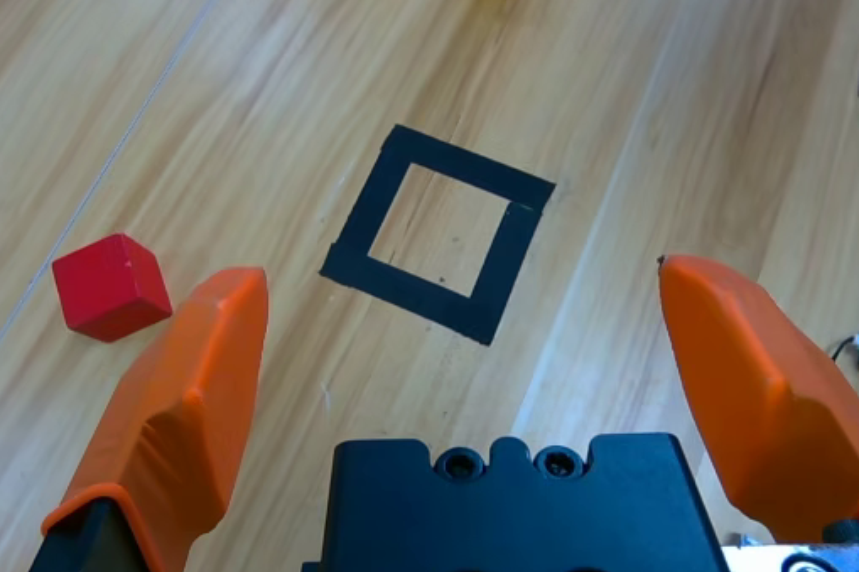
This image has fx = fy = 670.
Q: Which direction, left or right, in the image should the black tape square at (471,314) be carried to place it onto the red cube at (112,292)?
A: left
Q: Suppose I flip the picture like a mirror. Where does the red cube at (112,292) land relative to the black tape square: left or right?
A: right
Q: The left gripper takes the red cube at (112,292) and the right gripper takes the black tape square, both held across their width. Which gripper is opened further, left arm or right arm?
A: right arm
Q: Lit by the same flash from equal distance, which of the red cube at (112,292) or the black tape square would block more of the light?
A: the black tape square
